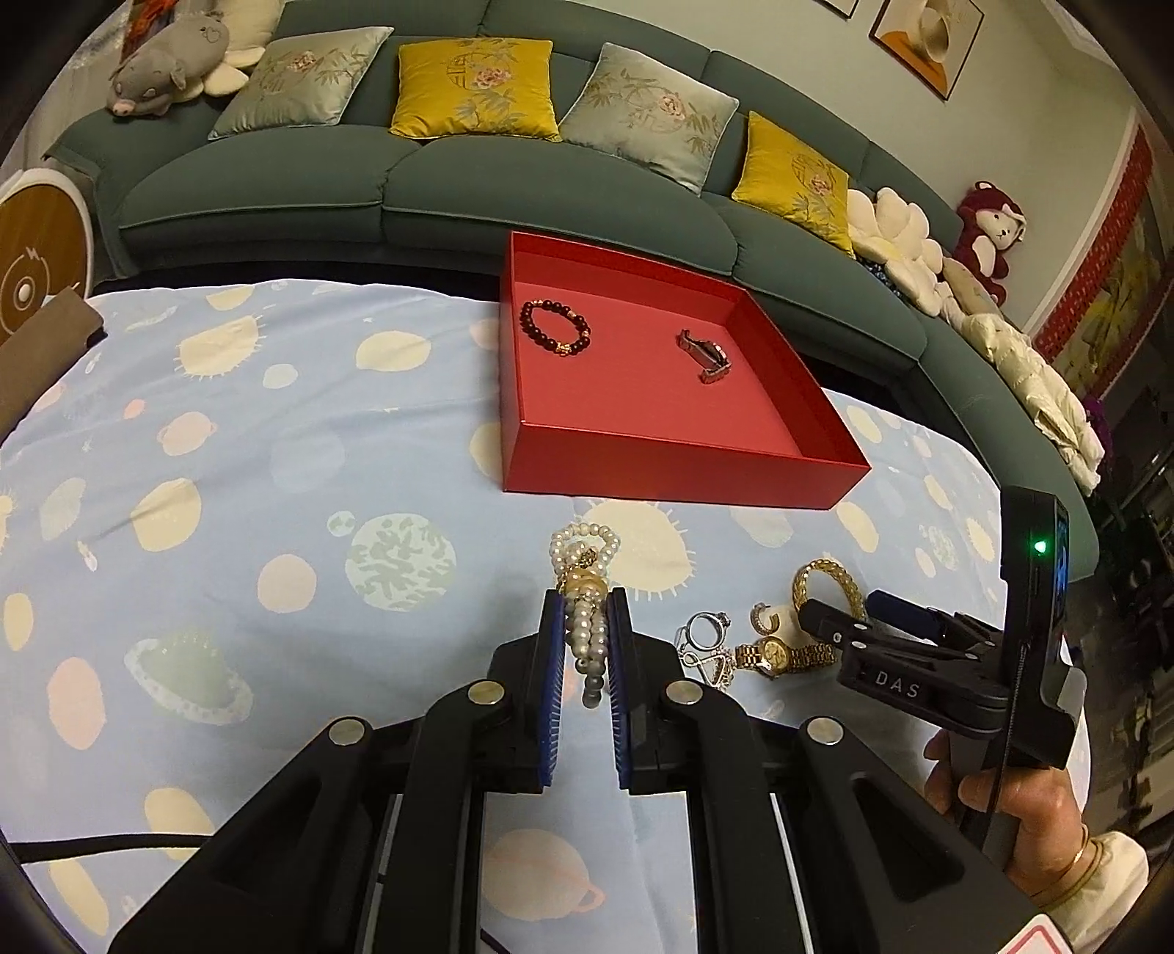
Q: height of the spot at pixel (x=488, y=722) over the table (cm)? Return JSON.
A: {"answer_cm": 11}
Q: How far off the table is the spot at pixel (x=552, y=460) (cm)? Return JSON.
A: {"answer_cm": 3}
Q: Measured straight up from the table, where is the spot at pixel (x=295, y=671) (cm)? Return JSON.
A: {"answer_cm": 0}
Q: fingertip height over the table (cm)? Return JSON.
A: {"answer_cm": 7}
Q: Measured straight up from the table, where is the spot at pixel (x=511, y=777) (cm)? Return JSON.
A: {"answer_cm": 11}
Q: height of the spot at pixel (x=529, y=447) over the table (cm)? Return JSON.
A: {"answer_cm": 4}
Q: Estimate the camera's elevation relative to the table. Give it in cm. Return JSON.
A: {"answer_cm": 19}
